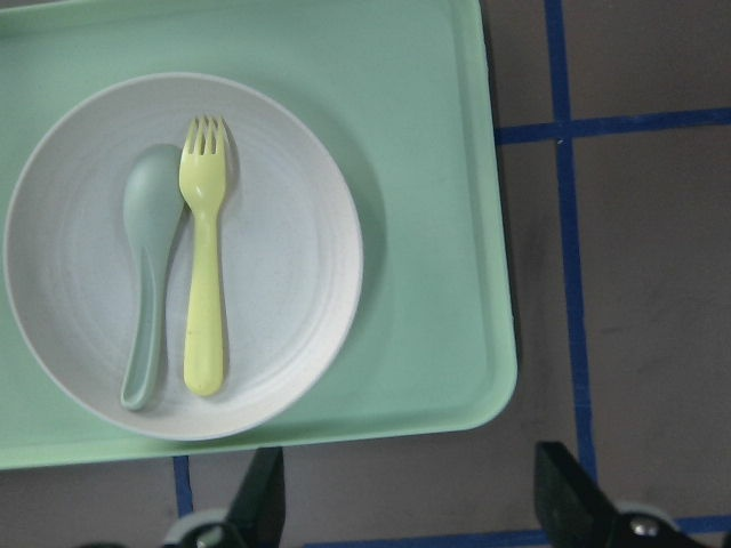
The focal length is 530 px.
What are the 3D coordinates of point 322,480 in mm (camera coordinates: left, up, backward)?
(26, -122, -317)

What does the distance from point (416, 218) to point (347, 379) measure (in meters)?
0.103

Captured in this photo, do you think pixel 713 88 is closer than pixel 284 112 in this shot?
No

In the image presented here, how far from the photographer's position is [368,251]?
1.016 ft

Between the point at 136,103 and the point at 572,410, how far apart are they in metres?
0.303

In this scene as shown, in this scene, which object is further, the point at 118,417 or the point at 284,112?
the point at 118,417

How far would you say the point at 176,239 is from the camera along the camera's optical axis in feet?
1.012

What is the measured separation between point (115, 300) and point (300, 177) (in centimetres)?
13.2

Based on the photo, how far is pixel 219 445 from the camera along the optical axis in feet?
0.999

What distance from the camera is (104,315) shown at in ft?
1.029

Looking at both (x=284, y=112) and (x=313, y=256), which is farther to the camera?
(x=313, y=256)

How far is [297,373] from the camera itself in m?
0.301

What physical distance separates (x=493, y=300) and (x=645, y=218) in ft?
0.328

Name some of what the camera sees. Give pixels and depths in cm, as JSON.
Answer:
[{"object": "spoon", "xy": [147, 287], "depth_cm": 30.5}, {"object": "plate", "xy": [284, 251], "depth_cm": 31.0}, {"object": "fork", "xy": [207, 296], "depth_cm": 30.8}]

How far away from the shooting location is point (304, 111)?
31.0 cm

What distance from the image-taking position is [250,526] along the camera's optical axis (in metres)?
0.112

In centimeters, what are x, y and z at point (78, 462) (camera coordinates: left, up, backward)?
(17.5, -11.4, -32.1)

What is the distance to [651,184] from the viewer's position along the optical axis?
30.4cm
